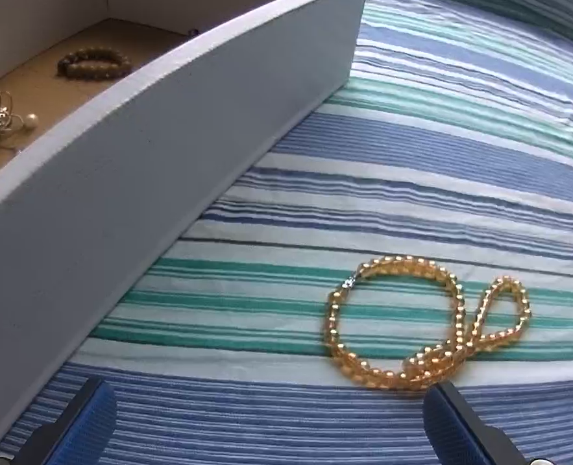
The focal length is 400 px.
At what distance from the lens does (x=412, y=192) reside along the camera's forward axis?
0.25 meters

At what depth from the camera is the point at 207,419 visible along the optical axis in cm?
15.7

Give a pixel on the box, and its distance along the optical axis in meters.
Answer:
[115,207], 0.152 meters

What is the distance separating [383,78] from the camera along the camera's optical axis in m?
0.34

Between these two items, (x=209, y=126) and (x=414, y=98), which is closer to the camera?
(x=209, y=126)

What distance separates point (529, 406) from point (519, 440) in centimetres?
2.0

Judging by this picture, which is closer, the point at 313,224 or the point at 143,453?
the point at 143,453

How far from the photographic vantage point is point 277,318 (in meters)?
0.19

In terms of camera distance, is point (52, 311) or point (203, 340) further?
point (203, 340)

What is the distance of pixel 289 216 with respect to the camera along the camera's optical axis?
0.23 meters

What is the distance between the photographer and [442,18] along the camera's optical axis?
47.0 centimetres

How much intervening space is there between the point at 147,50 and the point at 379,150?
0.23 metres

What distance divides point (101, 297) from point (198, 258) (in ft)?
0.18

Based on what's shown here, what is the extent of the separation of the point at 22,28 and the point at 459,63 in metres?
0.46

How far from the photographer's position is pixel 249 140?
230mm

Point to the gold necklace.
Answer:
(426, 324)

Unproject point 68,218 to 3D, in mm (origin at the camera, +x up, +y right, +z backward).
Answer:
(7, -78, -129)

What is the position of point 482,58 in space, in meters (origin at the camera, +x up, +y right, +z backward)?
(0.214, 0.235, -0.409)

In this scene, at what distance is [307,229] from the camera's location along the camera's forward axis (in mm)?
225
